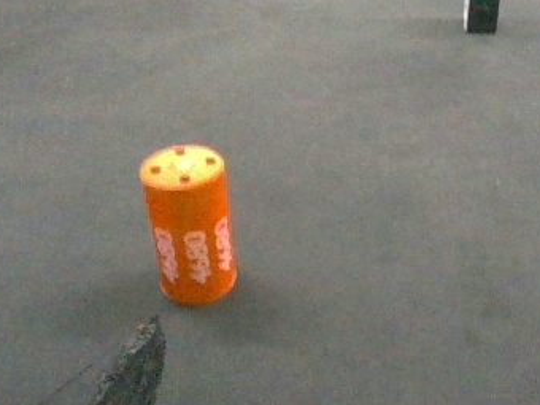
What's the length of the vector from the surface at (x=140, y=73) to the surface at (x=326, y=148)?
Approximately 27.7 cm.

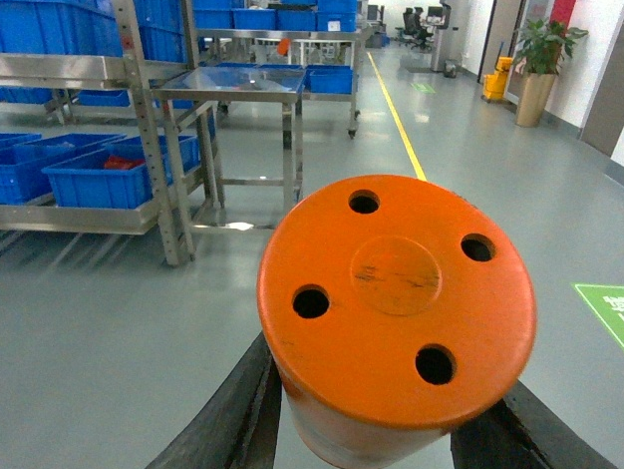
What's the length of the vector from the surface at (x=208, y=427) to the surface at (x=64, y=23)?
Approximately 158.0 cm.

